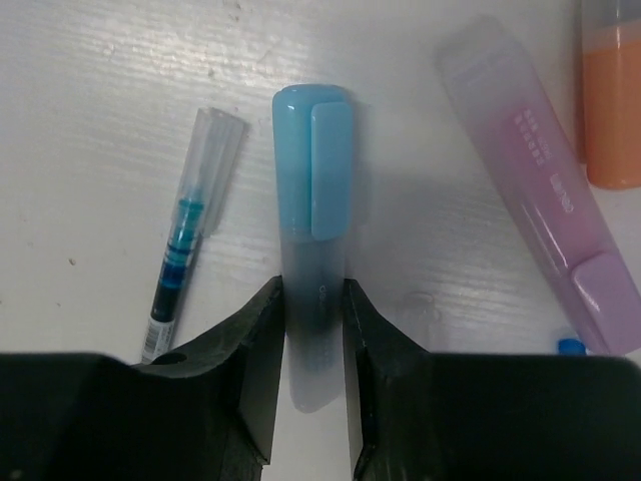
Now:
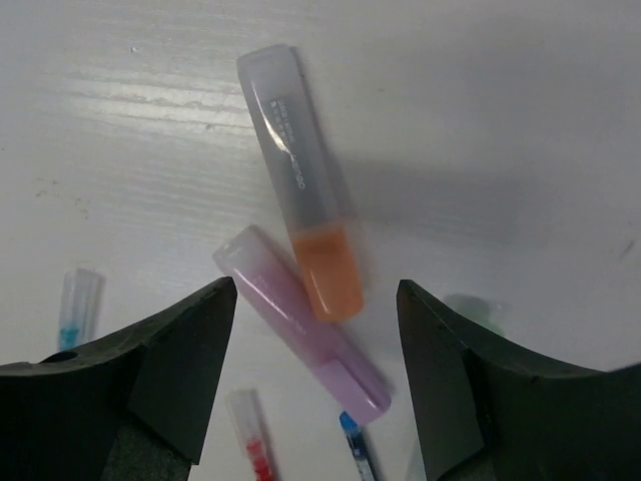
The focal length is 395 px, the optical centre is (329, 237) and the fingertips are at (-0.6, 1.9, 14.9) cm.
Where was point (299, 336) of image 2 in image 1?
[562, 213]
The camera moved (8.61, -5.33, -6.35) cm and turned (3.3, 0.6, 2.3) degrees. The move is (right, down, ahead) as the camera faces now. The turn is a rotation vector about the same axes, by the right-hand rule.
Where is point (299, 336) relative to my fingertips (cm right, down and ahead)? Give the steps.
Match in image 1: (562, 213)
Lens distortion: small
Corrected for the turn = (562, 213) rotated by (-3.3, -0.6, -2.3) degrees = (555, 227)
Disparity in x = 555 - 299 = 256 px
Pixels from centre = 555 - 329 = 226 px
Depth = (focal length · move right - pixels from centre · move ahead) / disparity = (395 · 8.61 - 226 · (-6.35)) / 256 = (3400.95 - (-1435.1)) / 256 = 4836.05 / 256 = 18.9 cm
Right of the camera = (x - centre x) · depth / focal length = (299 - 329) · 18.9 / 395 = -1.4 cm
Down from the camera = (y - centre y) · depth / focal length = (336 - 237) · 18.9 / 395 = 4.7 cm
From the fingertips = (right, down, depth) - fingertips = (-1.4, 4.7, 18.9) - (-0.6, 1.9, 14.9) = (-0.8, 2.8, 4.0) cm
Between the fingers? no
